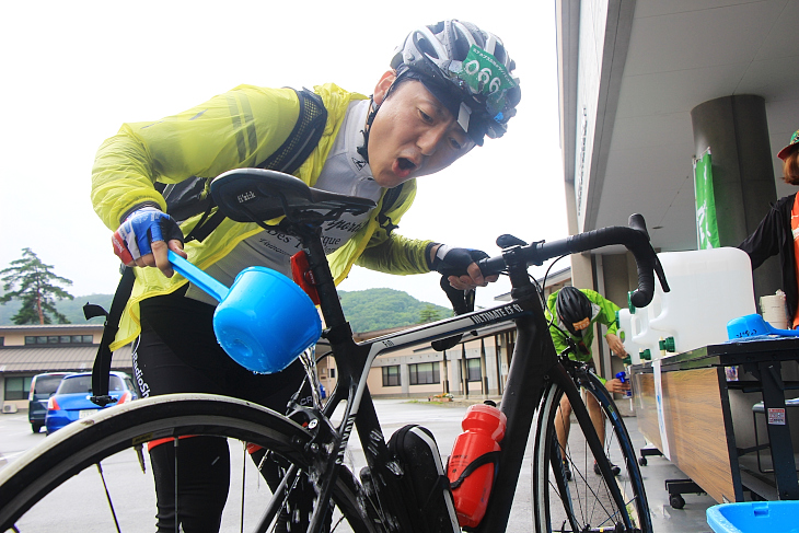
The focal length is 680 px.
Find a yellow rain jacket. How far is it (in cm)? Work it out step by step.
Location: (220, 152)
Edge pixels: (92, 169), (414, 195)
Span in the image = sqrt((414 - 92)^2 + (195 - 169)^2) = 323 px
Actual span ≈ 57.0 cm
Depth = focal length * actual span / span in the image = 680 * 57.0 / 323 = 120.0 cm
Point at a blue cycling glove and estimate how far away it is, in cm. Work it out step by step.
Location: (143, 233)
Edge pixels: (114, 248), (172, 218)
Span in the image = sqrt((172 - 114)^2 + (248 - 218)^2) = 65 px
Actual span ≈ 9.6 cm
Depth = focal length * actual span / span in the image = 680 * 9.6 / 65 = 100.4 cm
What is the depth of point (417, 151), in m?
1.355
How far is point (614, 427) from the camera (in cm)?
148.0
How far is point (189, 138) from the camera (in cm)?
116.8
